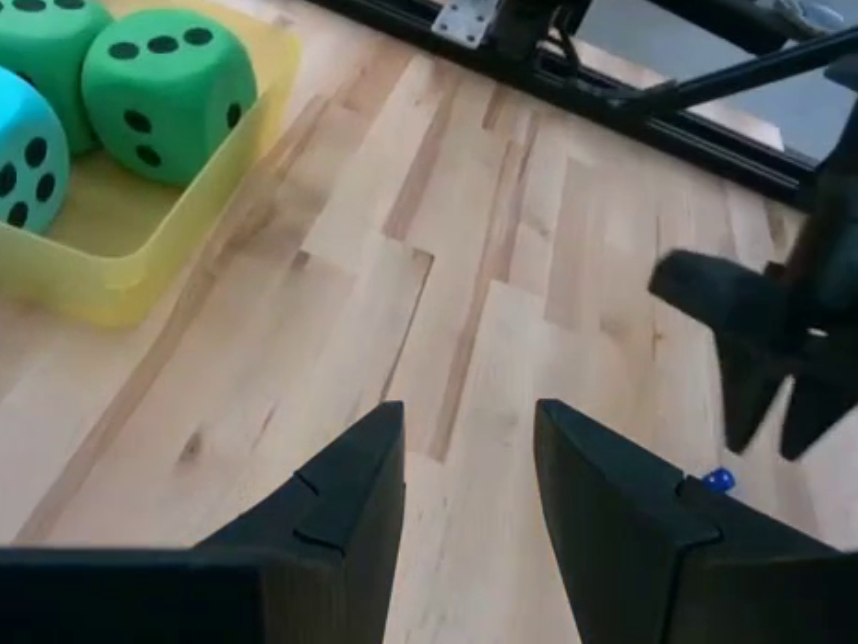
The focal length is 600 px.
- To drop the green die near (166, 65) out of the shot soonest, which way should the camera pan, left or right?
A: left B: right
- B
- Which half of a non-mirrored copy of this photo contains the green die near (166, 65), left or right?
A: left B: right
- A
